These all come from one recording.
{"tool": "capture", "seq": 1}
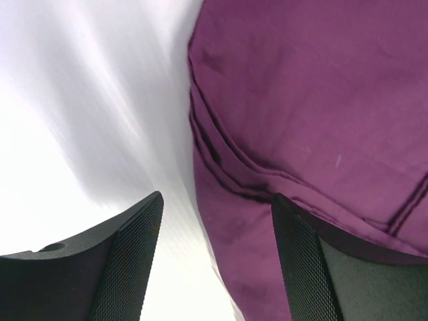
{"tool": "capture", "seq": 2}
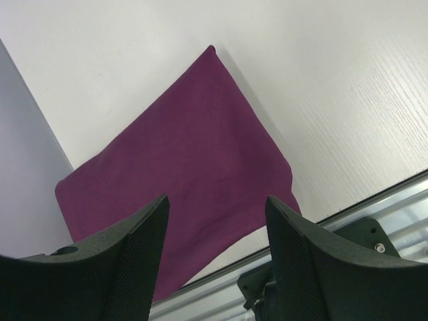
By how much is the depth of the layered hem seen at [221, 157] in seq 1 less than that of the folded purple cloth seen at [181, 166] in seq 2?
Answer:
0.221m
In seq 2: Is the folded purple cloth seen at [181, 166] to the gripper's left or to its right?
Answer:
left
